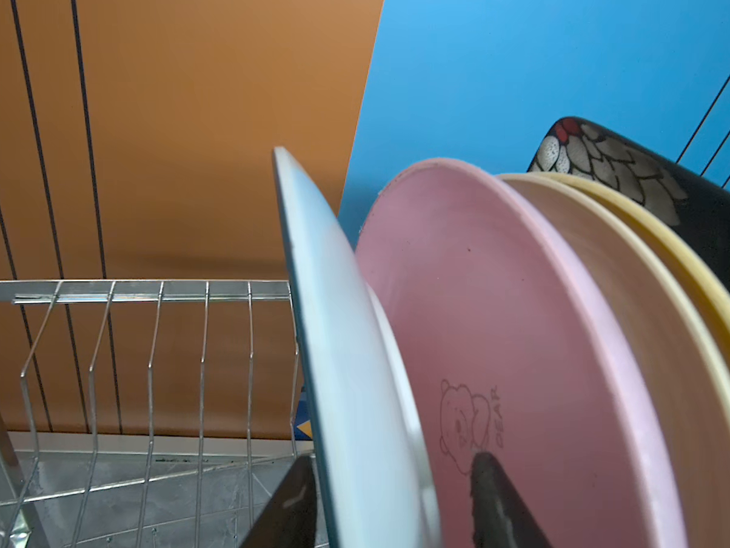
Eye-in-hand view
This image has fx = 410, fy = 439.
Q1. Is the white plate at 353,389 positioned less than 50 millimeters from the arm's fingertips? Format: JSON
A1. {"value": true}

